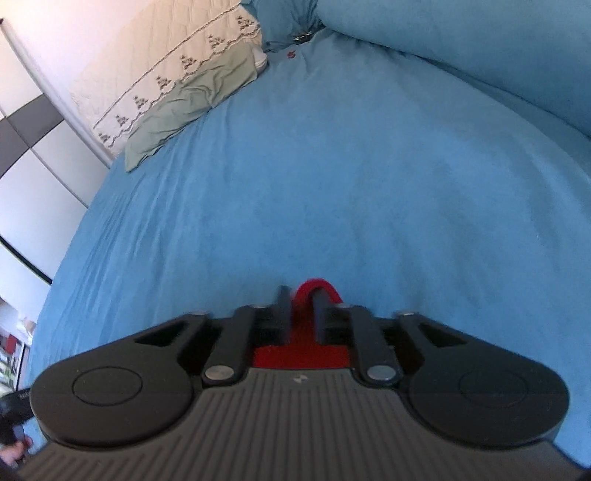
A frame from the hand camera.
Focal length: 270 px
| d_depth(the spot at (92, 103), the spot at (512, 239)) | 78.7 centimetres |
| d_depth(the spot at (340, 183), the spot at (531, 249)) | 14.4 centimetres |
| d_depth(the spot at (283, 169), the spot at (377, 305)) | 17.0 centimetres |
| the spot at (343, 103) distance from lens | 39.2 centimetres |
| range the spot at (377, 305) to the spot at (340, 183) | 14.3 centimetres |
| 3D distance between the spot at (531, 249) and the spot at (343, 103) | 34.5 centimetres |
